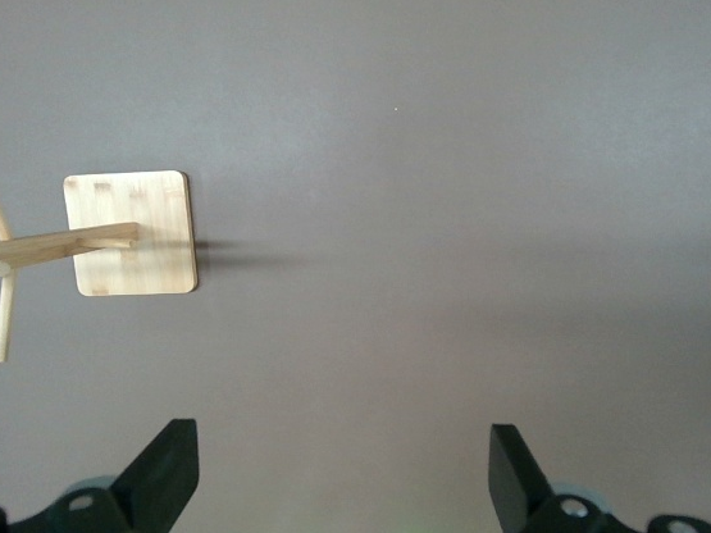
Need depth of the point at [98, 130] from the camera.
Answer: 64.9 cm
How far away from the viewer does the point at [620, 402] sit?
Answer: 66.0 cm
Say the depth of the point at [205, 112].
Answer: 63.6 cm
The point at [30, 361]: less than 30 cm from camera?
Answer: nope
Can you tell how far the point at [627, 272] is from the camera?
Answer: 63.2 cm
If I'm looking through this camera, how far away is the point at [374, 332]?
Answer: 66.7 cm
